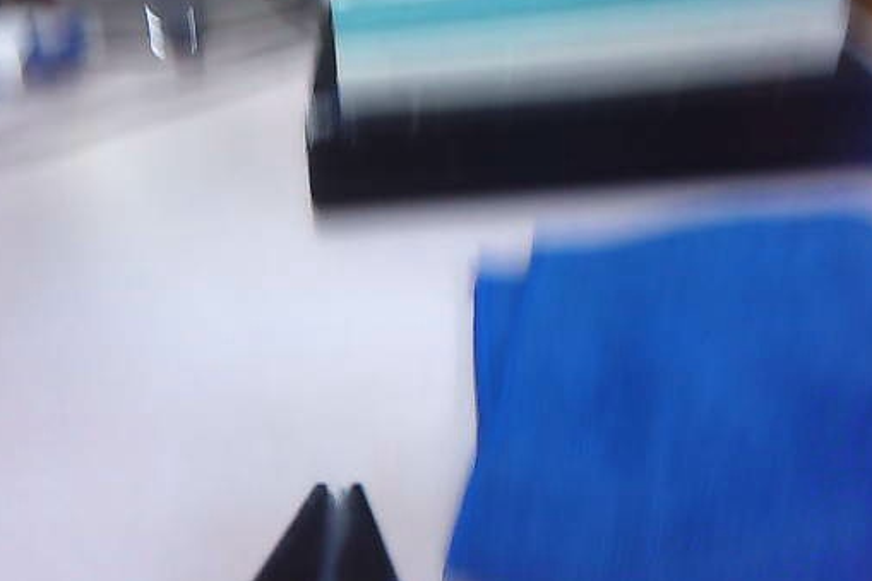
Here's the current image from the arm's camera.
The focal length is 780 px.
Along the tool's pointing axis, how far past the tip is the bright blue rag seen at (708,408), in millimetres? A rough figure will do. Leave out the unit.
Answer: 126
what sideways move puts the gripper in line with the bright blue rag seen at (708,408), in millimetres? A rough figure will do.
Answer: right: 107
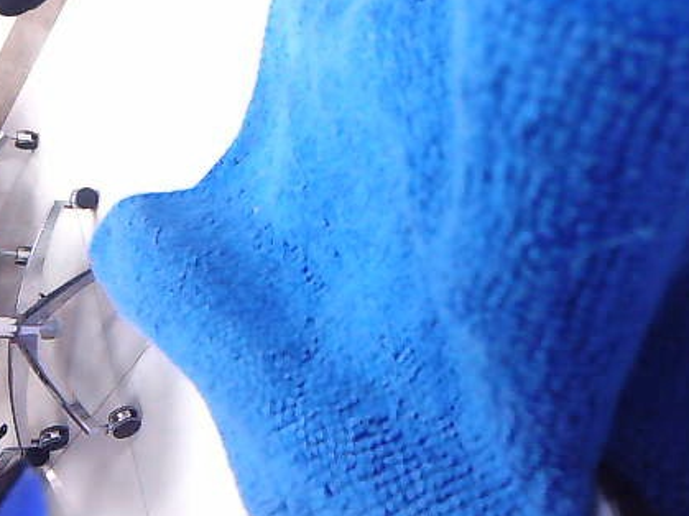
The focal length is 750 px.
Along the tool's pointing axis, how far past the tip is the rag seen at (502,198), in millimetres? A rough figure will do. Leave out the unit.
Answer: 20
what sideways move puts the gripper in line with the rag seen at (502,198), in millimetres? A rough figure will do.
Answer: right: 25
